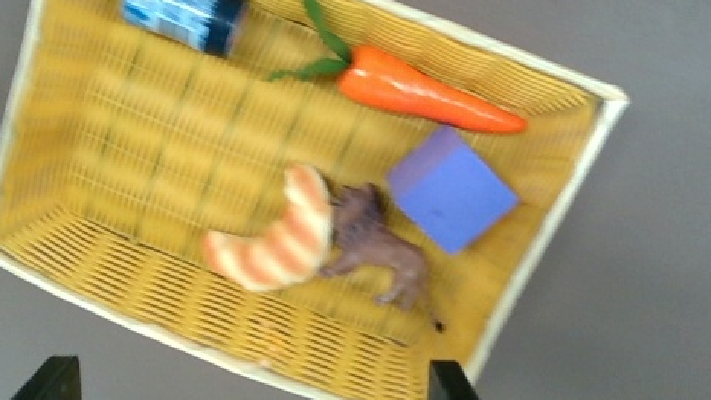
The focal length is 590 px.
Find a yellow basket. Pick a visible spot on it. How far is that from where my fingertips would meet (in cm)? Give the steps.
Where the fingertips would meet: pixel (261, 373), depth ≈ 16.4 cm
Yellow basket: pixel (141, 141), depth ≈ 47.7 cm
Forward = object depth − fingertip depth = 47.7 − 16.4 = 31.3 cm
Right of the fingertips ≈ -11.7 cm
Down from the fingertips ≈ -7.3 cm
Straight-line distance = √(forward² + right² + down²) = √(31.3² + (-11.7)² + (-7.3)²) = 34.2 cm
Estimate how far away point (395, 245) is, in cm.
45.3
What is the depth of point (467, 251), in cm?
46.5
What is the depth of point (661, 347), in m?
0.480
